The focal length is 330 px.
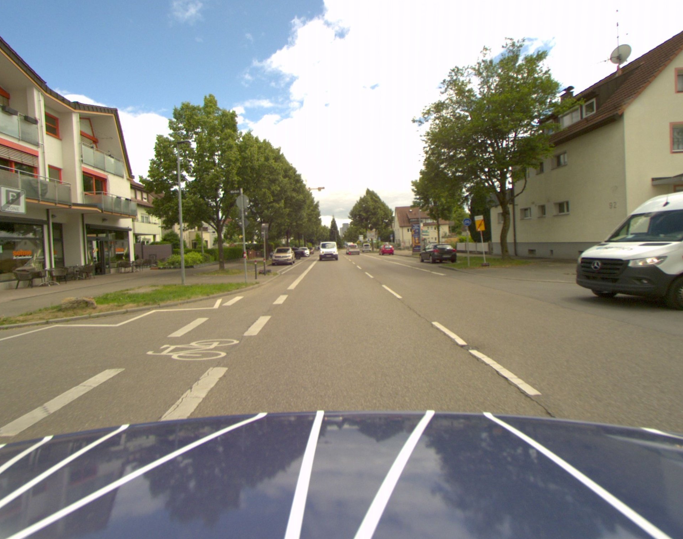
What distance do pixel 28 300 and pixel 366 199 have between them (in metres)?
57.7

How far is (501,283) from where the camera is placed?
1310cm

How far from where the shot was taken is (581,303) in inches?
336

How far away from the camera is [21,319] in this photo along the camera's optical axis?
7.88 metres

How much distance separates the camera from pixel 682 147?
16.0 meters

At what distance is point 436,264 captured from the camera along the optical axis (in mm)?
23434

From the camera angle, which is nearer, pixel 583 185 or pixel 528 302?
pixel 528 302

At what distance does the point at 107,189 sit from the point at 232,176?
9839 millimetres

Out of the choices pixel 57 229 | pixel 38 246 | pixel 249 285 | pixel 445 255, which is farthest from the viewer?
pixel 445 255

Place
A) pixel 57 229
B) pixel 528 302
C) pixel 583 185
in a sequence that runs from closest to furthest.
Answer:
pixel 528 302, pixel 57 229, pixel 583 185

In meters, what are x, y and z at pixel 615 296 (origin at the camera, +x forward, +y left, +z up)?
(7.55, -5.92, -0.55)

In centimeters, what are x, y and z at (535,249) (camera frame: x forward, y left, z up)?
(2317, -1315, 141)

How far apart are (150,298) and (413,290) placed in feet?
28.6

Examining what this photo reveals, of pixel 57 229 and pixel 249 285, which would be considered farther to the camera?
pixel 57 229

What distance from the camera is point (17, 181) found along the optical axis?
11968mm

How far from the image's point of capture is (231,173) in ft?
55.2

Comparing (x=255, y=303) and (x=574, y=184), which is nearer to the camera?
(x=255, y=303)

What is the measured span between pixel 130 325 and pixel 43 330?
181cm

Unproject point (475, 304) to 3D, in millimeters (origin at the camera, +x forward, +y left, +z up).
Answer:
(8838, -3451, -885)

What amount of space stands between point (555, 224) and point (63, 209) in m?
27.0

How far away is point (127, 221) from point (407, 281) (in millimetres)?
19780

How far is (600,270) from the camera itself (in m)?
7.85

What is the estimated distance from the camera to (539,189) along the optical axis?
2187 centimetres
